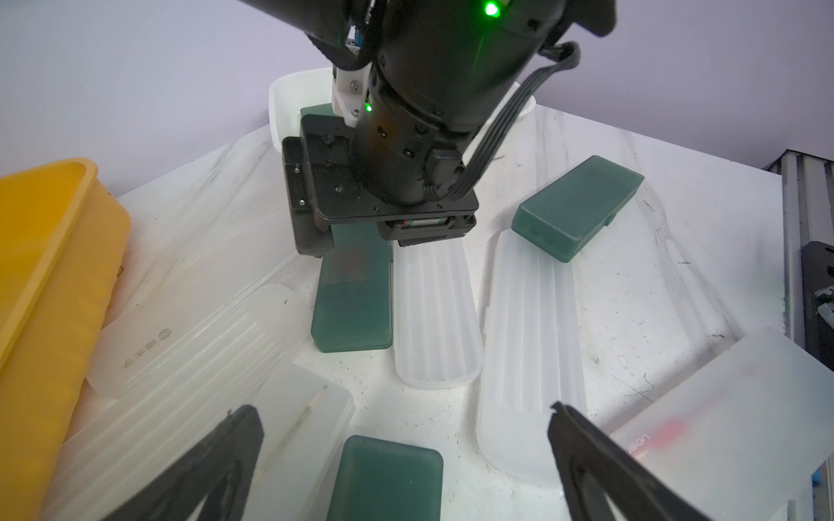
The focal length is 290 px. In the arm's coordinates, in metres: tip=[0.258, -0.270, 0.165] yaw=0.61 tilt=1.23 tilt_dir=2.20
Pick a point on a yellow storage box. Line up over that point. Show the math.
Yellow storage box: pixel (65, 225)
Going straight down, the gripper lands at: (418, 483)
Error right in the picture ≈ -0.278 m
Error up in the picture ≈ 0.149 m
Picture right, in the arm's axes = (cos(yaw), sin(yaw)) = (cos(0.61), sin(0.61)) = (0.820, 0.573)
Picture up, in the arm's axes = (-sin(yaw), cos(yaw)) = (-0.573, 0.820)
Move = error right × picture right + error up × picture up = -0.278 × (0.820, 0.573) + 0.149 × (-0.573, 0.820) = (-0.313, -0.037) m
Target = tip + move = (0.258, -0.270) + (-0.313, -0.037) = (-0.055, -0.307) m
Length of the move = √((-0.313)² + (-0.037)²) = 0.315 m
Lined up before the move (within 0.02 m)? 0.315 ≥ 0.02, so no
